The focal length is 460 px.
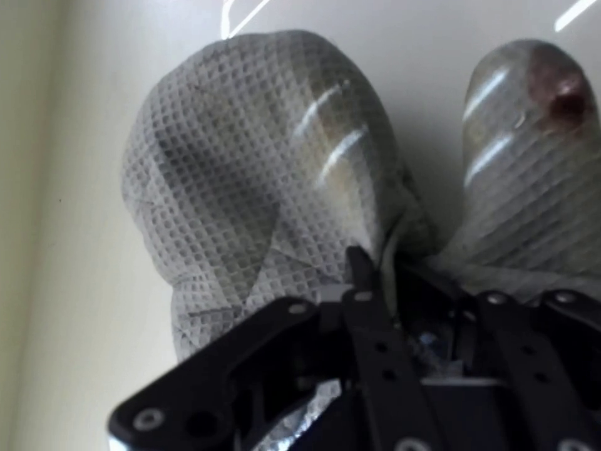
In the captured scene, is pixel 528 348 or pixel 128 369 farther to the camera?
pixel 128 369

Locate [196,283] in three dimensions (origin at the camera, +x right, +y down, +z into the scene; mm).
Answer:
(-35, 20, 154)

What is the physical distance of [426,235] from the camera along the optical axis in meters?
0.156

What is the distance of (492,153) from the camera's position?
13.7cm

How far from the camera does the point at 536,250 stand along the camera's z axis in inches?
5.22

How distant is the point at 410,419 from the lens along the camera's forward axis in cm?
7.4

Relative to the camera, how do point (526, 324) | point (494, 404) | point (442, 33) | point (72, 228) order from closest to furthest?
1. point (494, 404)
2. point (526, 324)
3. point (442, 33)
4. point (72, 228)

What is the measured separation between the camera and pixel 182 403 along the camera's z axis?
0.086m

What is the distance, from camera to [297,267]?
151 mm

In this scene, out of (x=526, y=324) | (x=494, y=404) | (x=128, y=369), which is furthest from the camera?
(x=128, y=369)

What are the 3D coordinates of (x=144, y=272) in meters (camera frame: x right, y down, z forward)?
(-0.080, 0.024, 0.235)

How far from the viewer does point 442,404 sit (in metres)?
0.089

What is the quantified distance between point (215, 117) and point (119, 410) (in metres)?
0.098

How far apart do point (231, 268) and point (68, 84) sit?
0.636ft

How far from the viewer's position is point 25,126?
10.27 inches

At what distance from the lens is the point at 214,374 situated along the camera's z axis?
9.4cm

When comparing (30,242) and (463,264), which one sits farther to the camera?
(30,242)

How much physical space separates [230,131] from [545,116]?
96mm

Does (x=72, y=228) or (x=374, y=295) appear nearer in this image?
(x=374, y=295)

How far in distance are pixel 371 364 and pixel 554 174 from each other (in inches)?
3.23

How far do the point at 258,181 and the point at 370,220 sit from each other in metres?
0.040

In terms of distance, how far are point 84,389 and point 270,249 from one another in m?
0.159

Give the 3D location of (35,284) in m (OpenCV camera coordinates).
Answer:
(-0.152, 0.034, 0.262)
